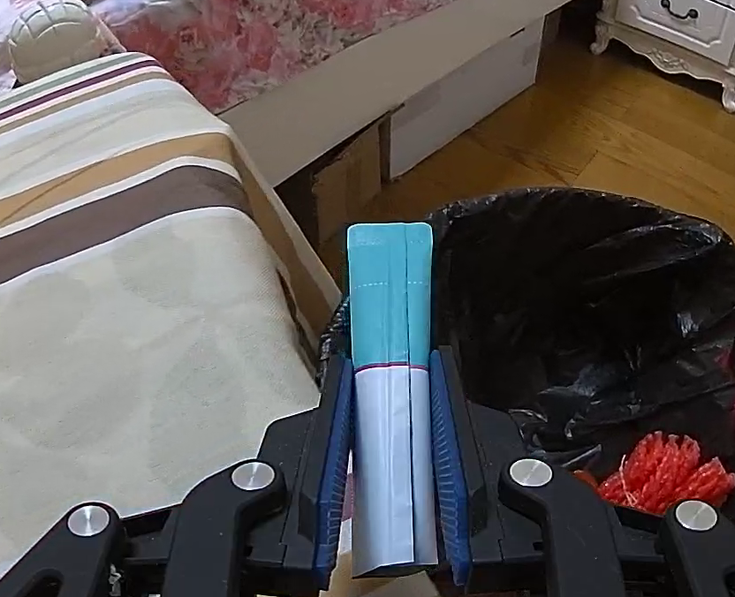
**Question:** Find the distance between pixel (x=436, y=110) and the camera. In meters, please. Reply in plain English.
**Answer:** Pixel (x=436, y=110) appears at a camera distance of 1.128 m.

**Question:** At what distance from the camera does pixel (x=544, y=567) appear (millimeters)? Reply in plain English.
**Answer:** In camera coordinates, pixel (x=544, y=567) has a depth of 67 mm.

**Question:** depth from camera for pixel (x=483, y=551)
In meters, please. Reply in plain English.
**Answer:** The range from the camera to pixel (x=483, y=551) is 0.069 m.

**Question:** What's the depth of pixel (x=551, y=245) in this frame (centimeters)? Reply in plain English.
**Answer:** Pixel (x=551, y=245) lies at roughly 33.0 cm from the camera.

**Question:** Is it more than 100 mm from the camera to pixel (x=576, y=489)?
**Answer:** no

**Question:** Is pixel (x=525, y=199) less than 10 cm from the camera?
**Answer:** no

